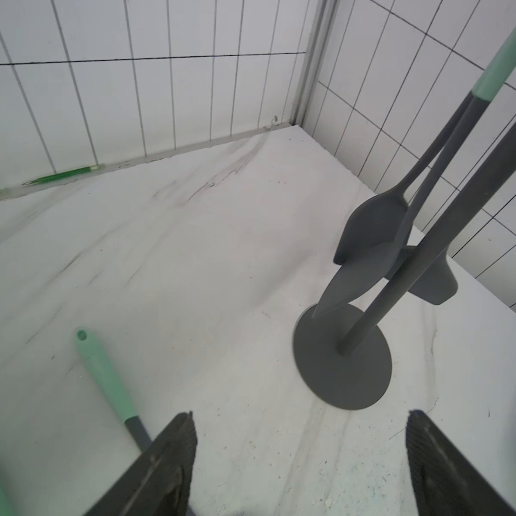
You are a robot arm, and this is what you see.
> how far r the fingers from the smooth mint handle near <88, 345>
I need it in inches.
I estimate 11.6 inches.
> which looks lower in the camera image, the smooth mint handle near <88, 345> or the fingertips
The fingertips are lower in the camera image.
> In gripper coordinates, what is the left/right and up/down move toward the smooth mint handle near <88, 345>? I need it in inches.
Move the gripper 8.4 inches left and 4.7 inches down.
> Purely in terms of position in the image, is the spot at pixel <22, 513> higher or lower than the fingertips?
The spot at pixel <22, 513> is lower in the image.
